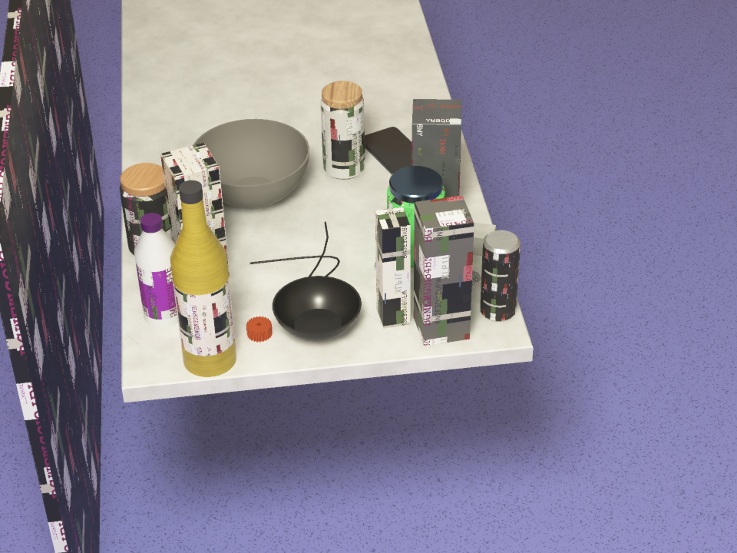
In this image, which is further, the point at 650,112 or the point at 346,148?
the point at 650,112

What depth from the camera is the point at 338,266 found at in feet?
7.323

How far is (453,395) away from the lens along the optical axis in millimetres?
2940

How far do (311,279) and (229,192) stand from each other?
9.02 inches

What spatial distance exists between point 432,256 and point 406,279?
0.095 meters

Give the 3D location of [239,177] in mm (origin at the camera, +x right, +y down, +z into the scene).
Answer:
(-213, -165, 2412)

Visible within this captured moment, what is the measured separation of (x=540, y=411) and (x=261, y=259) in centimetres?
87.6

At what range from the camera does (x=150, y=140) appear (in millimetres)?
2509

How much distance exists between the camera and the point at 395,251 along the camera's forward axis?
2.034m

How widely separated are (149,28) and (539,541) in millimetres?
1218

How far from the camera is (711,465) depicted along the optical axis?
2780 mm

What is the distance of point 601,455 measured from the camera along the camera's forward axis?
2.806 meters

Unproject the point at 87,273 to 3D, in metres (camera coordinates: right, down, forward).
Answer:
(-0.561, -0.007, 2.914)

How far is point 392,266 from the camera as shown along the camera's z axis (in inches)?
80.73

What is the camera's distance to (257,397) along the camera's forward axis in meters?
2.944

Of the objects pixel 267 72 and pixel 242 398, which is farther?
pixel 242 398

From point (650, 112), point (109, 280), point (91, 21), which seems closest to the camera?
point (109, 280)
